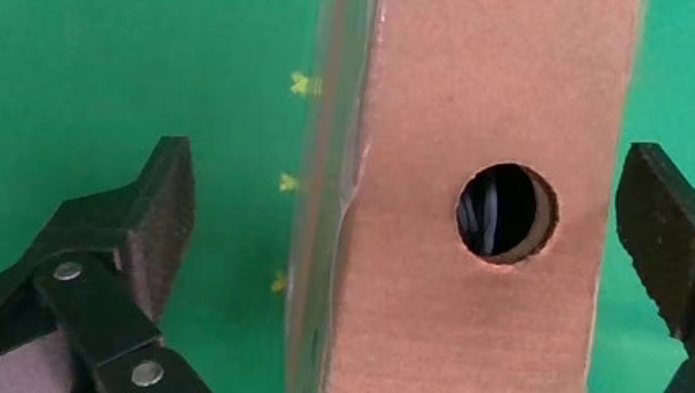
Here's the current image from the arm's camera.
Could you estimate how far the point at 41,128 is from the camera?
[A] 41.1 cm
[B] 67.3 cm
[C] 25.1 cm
A
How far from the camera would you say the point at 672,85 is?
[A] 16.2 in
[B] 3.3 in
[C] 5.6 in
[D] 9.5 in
A
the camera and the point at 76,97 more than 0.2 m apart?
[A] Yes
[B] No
A
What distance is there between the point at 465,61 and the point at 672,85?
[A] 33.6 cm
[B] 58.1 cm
A
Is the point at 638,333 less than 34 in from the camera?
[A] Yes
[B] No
A
